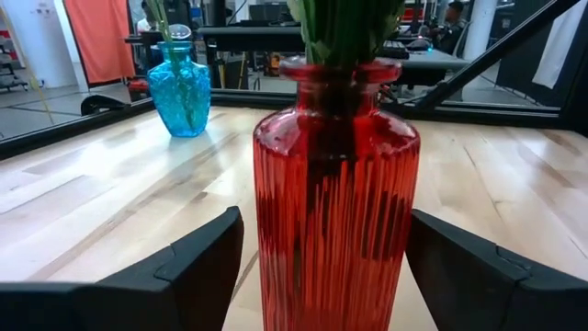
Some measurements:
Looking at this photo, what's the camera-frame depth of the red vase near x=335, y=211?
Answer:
approx. 7.7 cm
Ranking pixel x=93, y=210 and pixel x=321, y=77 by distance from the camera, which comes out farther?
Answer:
pixel x=93, y=210
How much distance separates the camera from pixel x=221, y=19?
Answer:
approx. 93.8 cm
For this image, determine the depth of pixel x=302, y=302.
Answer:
approx. 8.8 cm
